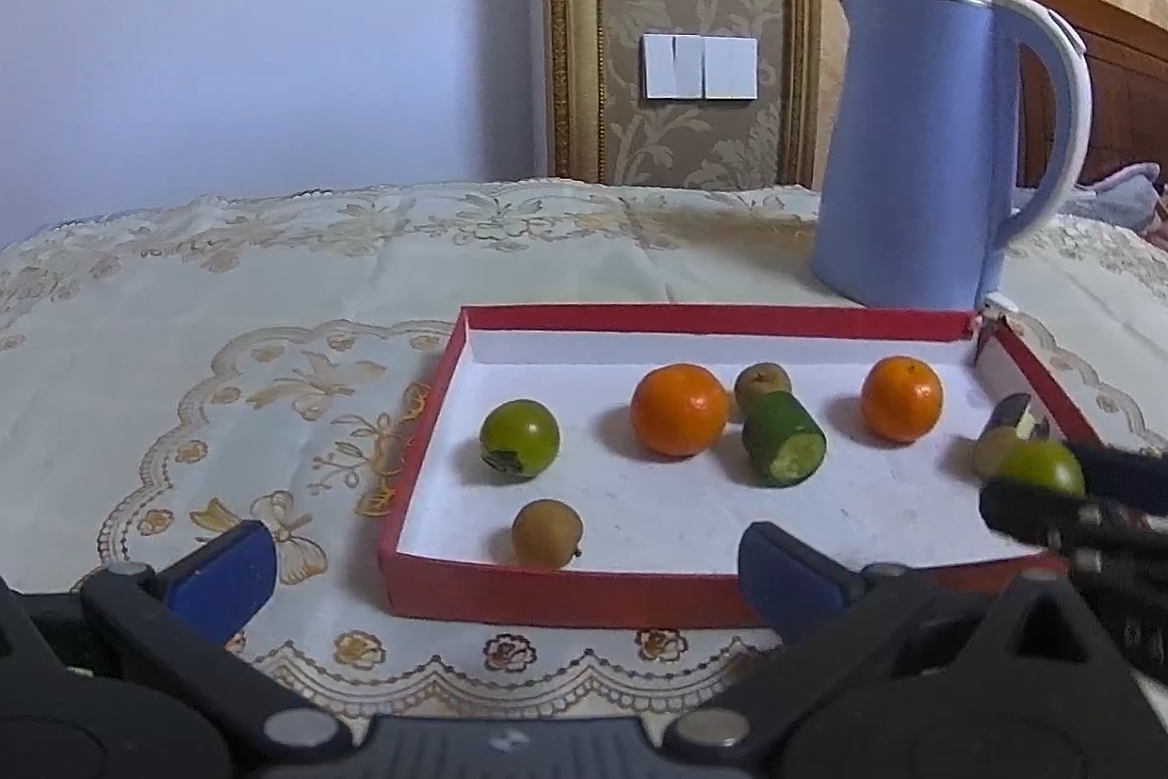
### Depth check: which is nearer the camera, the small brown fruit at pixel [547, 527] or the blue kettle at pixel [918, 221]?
the small brown fruit

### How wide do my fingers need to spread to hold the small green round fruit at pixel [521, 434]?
35 mm

